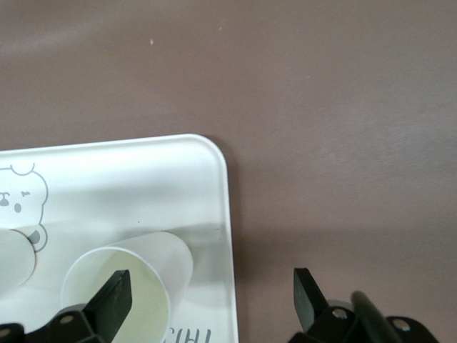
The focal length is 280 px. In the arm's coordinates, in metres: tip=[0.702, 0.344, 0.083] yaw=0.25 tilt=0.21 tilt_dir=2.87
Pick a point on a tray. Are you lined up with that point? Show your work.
Tray: pixel (97, 194)
Going straight down, the gripper lands at: (233, 240)
Error right in the picture ≈ -0.132 m
Error up in the picture ≈ 0.039 m
Picture right, in the arm's axes = (cos(yaw), sin(yaw)) = (cos(0.25), sin(0.25)) = (0.969, 0.247)
Picture up, in the arm's axes = (-sin(yaw), cos(yaw)) = (-0.247, 0.969)
Move = error right × picture right + error up × picture up = -0.132 × (0.969, 0.247) + 0.039 × (-0.247, 0.969) = (-0.138, 0.005) m
Goal = tip + move = (0.702, 0.344) + (-0.138, 0.005) = (0.564, 0.349) m
Length of the move = √((-0.138)² + 0.005²) = 0.138 m
Lined up (within 0.02 m)? 0.138 ≥ 0.02, so no
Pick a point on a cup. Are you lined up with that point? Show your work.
Cup: pixel (158, 259)
Going straight down, the gripper lands at: (233, 240)
Error right in the picture ≈ -0.041 m
Error up in the picture ≈ 0.001 m
Picture right, in the arm's axes = (cos(yaw), sin(yaw)) = (cos(0.25), sin(0.25)) = (0.969, 0.247)
Picture up, in the arm's axes = (-sin(yaw), cos(yaw)) = (-0.247, 0.969)
Move = error right × picture right + error up × picture up = -0.041 × (0.969, 0.247) + 0.001 × (-0.247, 0.969) = (-0.040, -0.009) m
Goal = tip + move = (0.702, 0.344) + (-0.040, -0.009) = (0.662, 0.335) m
Length of the move = √((-0.040)² + (-0.009)²) = 0.041 m
Lined up (within 0.02 m)? 0.041 ≥ 0.02, so no
